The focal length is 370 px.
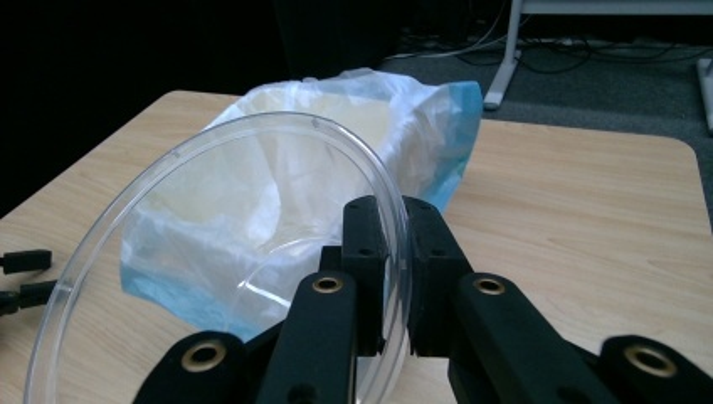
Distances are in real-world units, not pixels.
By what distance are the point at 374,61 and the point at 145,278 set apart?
1.794 metres

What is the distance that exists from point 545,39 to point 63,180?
2.068m

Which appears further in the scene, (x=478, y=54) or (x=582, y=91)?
(x=478, y=54)

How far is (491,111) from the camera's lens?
1.525 m

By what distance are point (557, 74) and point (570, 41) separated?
33.5 centimetres

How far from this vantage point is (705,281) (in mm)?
283

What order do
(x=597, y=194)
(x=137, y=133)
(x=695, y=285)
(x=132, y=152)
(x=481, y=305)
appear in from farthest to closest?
(x=137, y=133), (x=132, y=152), (x=597, y=194), (x=695, y=285), (x=481, y=305)

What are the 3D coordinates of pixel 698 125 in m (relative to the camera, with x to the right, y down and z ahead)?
(1.197, -0.266, 1.268)

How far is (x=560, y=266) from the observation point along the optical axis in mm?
312

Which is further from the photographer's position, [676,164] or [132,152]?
[132,152]

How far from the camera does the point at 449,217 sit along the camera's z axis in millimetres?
370

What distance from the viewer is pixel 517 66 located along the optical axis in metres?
1.725

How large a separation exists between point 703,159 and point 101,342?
160.9cm

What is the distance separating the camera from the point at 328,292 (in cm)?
6.8

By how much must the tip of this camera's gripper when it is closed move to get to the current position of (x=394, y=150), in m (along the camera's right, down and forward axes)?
(0.016, -0.039, 0.121)

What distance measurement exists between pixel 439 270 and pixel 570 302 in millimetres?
272

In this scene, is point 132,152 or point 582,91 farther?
point 582,91

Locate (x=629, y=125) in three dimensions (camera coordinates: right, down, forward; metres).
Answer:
(1.007, -0.280, 1.333)

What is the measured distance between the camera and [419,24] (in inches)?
78.88

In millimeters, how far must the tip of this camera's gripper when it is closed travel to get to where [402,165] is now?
138

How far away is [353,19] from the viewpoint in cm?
157.5

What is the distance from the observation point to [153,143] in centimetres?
57.2

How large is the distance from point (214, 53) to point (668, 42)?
6.401ft

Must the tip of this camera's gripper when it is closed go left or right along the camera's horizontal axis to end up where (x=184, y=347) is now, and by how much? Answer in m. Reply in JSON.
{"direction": "left", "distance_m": 0.036}

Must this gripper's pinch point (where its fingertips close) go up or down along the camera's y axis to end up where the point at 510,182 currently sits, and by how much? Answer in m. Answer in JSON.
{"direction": "up", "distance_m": 0.027}

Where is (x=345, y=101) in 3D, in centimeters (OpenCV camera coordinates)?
(-0.8, -7.9, 28.9)

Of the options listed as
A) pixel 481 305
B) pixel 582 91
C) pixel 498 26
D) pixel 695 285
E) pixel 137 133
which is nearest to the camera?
pixel 481 305
